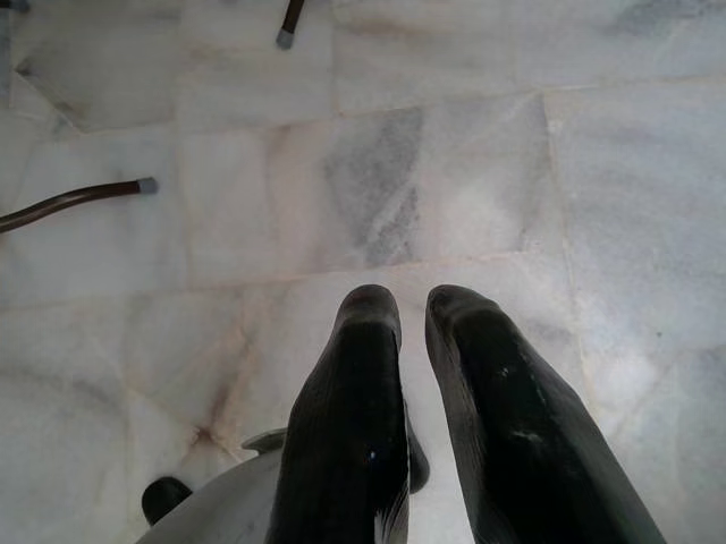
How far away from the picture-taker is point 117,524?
2.212ft

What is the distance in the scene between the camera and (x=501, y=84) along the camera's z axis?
2.370ft

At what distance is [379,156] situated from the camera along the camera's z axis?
727 millimetres

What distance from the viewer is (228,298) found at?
71.4 cm

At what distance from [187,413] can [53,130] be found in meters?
0.606

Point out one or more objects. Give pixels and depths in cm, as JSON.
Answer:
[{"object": "desk leg", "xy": [68, 203], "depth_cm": 70.9}]

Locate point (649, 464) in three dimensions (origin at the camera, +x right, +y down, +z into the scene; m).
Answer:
(0.373, 0.256, 0.605)

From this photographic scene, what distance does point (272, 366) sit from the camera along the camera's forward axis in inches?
26.97

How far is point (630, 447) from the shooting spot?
2.006 feet

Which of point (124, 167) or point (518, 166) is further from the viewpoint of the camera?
point (124, 167)

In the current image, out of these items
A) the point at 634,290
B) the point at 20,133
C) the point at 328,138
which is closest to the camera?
the point at 634,290

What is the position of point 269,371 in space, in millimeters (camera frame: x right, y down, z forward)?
(-146, 151, 685)

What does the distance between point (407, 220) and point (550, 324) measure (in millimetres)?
256

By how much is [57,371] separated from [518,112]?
843mm

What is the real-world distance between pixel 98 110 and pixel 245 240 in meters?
0.427

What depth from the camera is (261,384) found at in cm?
68.3

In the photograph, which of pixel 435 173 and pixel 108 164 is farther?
pixel 108 164

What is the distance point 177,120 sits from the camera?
0.821 metres
